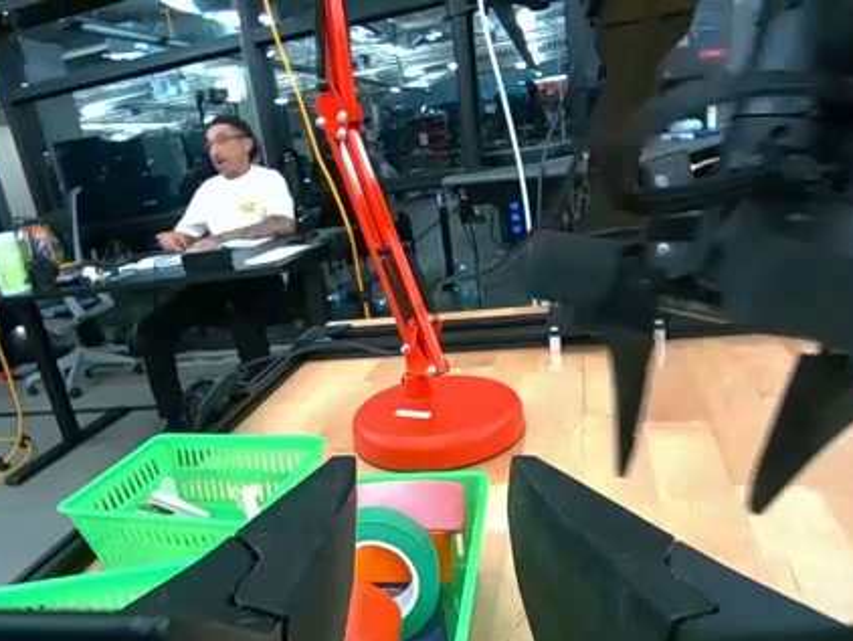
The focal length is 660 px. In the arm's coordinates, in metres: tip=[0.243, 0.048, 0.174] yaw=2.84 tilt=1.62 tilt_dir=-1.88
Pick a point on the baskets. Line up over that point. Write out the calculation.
Baskets: at (429, 504)
Going straight down, the gripper lands: below the picture
Gap right in the picture ≈ 0.005 m
Gap up in the picture ≈ 0.225 m
Picture right, in the arm's axes = (cos(yaw), sin(yaw)) = (cos(2.84), sin(2.84)) = (-0.955, 0.297)
Picture up, in the arm's axes = (-sin(yaw), cos(yaw)) = (-0.297, -0.955)
Move = gap right × picture right + gap up × picture up = 0.005 × (-0.955, 0.297) + 0.225 × (-0.297, -0.955) = (-0.072, -0.213) m
New position = tip + move = (0.243, 0.048) + (-0.072, -0.213) = (0.171, -0.165) m
Length of the move = √((-0.072)² + (-0.213)²) = 0.225 m
Lined up already (within 0.02 m)? 0.225 ≥ 0.02, so no
